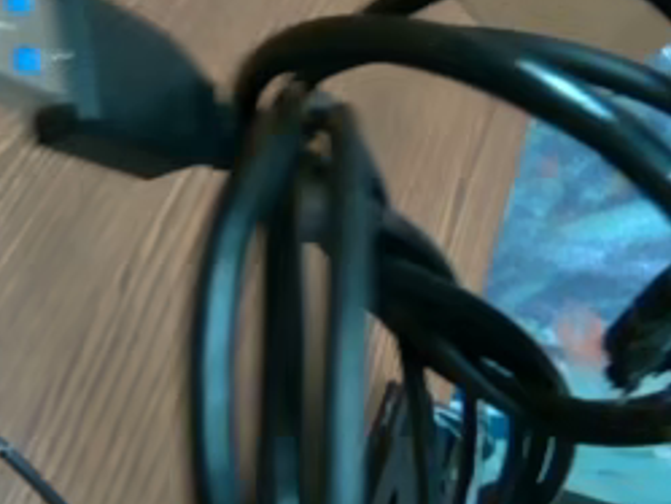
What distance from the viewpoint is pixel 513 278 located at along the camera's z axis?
113.7 centimetres

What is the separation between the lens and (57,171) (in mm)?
487

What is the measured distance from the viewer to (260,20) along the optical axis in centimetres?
65.7

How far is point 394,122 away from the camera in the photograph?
72.9 centimetres

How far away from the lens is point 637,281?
1.075 m

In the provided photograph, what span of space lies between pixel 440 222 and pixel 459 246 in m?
0.026

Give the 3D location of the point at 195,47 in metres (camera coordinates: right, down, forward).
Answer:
(-0.096, -0.139, 0.599)

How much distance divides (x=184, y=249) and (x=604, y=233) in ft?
2.098

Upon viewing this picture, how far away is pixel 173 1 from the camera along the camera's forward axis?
0.600m

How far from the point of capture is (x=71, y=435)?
436 mm

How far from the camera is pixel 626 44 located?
33.54 inches

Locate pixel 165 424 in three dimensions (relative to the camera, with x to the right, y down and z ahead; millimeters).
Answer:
(-95, 97, 479)

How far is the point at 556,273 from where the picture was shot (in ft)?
3.640

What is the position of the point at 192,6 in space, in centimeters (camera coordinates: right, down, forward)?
(-10.0, -16.9, 61.2)
